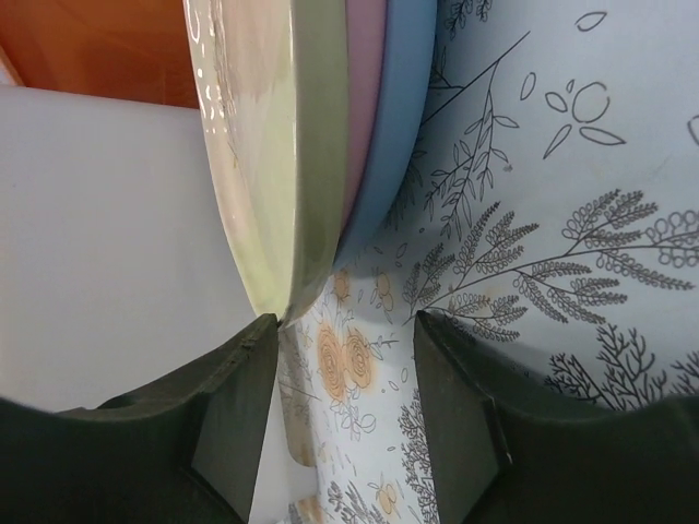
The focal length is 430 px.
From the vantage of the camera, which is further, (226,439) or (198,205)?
(198,205)

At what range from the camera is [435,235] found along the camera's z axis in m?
0.141

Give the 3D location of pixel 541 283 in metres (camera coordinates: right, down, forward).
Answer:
(0.046, 0.004, 0.104)

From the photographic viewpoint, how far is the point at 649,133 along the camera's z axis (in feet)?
0.253

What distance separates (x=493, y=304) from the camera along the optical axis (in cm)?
12.0

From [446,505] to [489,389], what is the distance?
0.038m

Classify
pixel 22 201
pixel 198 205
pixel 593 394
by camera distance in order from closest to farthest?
pixel 593 394, pixel 22 201, pixel 198 205

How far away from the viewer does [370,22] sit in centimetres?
9.5

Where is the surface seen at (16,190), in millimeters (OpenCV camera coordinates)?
(-184, -42, 235)

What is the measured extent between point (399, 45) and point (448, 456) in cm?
9.6

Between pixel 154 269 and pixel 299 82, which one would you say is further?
pixel 154 269

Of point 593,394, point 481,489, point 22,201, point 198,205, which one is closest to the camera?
point 481,489

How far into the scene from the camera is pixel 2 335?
21.9cm

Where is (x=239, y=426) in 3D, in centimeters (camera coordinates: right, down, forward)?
(-2.5, 3.6, 9.5)

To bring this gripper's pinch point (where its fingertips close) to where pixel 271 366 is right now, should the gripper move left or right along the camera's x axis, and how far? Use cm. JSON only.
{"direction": "left", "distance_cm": 2.3}

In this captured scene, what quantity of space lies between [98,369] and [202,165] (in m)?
0.145

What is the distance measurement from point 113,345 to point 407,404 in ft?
0.578

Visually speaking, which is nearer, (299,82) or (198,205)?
(299,82)

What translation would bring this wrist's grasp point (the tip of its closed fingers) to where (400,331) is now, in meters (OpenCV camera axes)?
(0.021, 0.006, 0.021)

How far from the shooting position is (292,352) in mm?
322

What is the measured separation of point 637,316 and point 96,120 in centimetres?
30.0

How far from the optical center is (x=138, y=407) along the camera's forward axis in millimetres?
68

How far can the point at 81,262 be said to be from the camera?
245mm

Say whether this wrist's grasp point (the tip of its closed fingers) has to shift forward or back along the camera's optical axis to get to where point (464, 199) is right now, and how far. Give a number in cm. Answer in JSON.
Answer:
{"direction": "back", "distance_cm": 2.4}

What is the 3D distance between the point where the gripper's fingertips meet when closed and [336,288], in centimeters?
7.7

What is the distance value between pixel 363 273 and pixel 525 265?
0.311 feet

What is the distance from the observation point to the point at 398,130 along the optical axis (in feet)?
0.374
